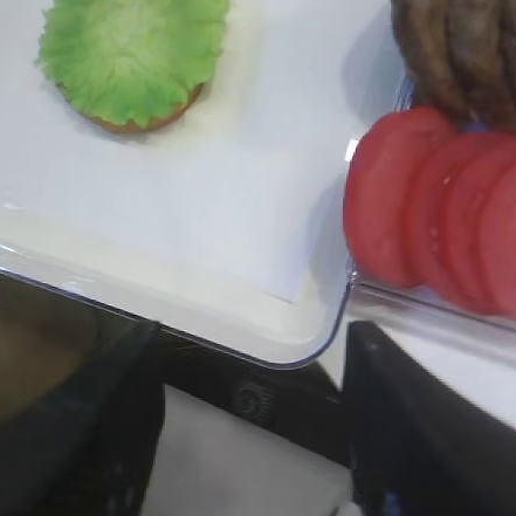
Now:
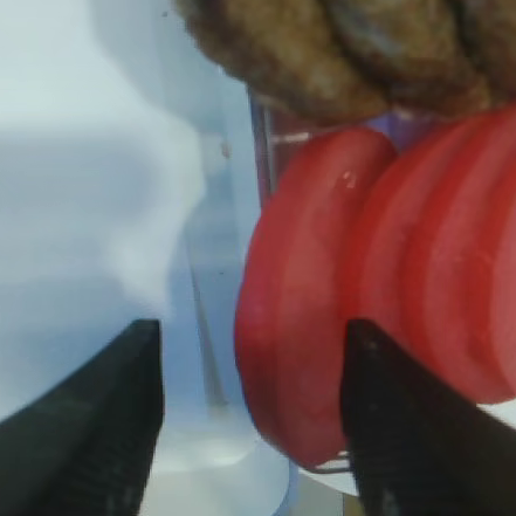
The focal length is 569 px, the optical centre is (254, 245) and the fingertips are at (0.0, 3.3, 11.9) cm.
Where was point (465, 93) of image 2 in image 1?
[502, 104]
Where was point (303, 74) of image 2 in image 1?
[430, 58]
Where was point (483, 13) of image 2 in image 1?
[514, 58]
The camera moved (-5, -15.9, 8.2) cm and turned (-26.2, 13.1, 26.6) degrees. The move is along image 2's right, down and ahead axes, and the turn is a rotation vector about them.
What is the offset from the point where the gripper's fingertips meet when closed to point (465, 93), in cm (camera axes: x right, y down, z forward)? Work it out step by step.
Same point in image 1: (502, 104)
Lens distortion: small
Corrected for the turn = (502, 104) rotated by (26.2, -13.1, -26.6) degrees = (235, -304)
Shift in y = -304 − 93 = -397 px
Pixels from centre = -304 − 245 = -549 px
Depth = (focal length × move down − pixels from centre × move ahead) ÷ shift = (569 × (-15.9) − (-549) × 8.2) ÷ (-397) = (-9047.1 − (-4501.8)) ÷ (-397) = -4545.3 ÷ (-397) = 11.4 cm
Right of the camera = (x − centre x) × depth ÷ focal length = (465 − 254) × 11.4 ÷ 569 = 4.2 cm
Down from the camera = (y − centre y) × depth ÷ focal length = (93 − 245) × 11.4 ÷ 569 = -3.0 cm
Offset = (right, down, depth) − fingertips = (4.2, -3.0, 11.4) − (0.0, 3.3, 11.9) = (4.2, -6.3, -0.5) cm
Between the fingers? no
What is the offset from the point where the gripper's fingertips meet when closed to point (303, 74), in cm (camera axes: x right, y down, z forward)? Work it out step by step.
Same point in image 1: (430, 58)
Lens distortion: small
Corrected for the turn = (430, 58) rotated by (26.2, -13.1, -26.6) degrees = (127, -345)
Shift in y = -345 − 74 = -419 px
Pixels from centre = -345 − 245 = -590 px
Depth = (focal length × move down − pixels from centre × move ahead) ÷ shift = (569 × (-15.9) − (-590) × 8.2) ÷ (-419) = (-9047.1 − (-4838)) ÷ (-419) = -4209.1 ÷ (-419) = 10.0 cm
Right of the camera = (x − centre x) × depth ÷ focal length = (303 − 254) × 10.0 ÷ 569 = 0.9 cm
Down from the camera = (y − centre y) × depth ÷ focal length = (74 − 245) × 10.0 ÷ 569 = -3.0 cm
Offset = (right, down, depth) − fingertips = (0.9, -3.0, 10.0) − (0.0, 3.3, 11.9) = (0.9, -6.3, -1.9) cm
Between the fingers? no
